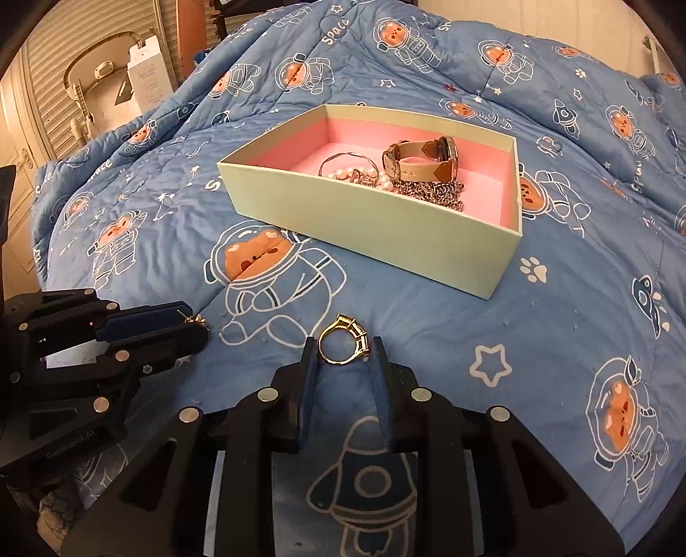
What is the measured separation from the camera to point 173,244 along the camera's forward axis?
7.20 inches

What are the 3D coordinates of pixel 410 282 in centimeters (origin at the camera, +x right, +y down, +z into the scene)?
(3.8, 0.3, 14.4)

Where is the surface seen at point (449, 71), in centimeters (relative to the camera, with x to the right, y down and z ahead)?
(18.4, -35.3, 32.4)

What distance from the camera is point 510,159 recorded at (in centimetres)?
17.3

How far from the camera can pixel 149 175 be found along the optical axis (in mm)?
299

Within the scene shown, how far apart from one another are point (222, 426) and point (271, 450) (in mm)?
17

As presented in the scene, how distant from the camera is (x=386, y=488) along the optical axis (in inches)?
3.00

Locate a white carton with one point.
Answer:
(148, 72)

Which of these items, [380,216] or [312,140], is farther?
[312,140]

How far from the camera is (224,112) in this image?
39.6 cm

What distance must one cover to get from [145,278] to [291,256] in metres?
0.117

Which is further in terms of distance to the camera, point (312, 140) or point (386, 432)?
point (312, 140)

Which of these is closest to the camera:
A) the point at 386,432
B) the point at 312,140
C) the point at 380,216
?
the point at 386,432

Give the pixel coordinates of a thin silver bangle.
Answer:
[343, 160]

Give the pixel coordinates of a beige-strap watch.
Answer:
[422,160]

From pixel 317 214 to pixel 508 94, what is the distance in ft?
1.347

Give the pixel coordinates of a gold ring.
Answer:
(345, 345)

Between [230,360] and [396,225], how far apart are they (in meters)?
0.109

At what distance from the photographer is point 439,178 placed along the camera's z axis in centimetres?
18.6

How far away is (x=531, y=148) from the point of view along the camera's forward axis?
20.5cm

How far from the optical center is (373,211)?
0.427 feet

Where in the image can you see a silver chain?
[433,190]

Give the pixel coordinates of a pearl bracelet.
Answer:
[365,177]
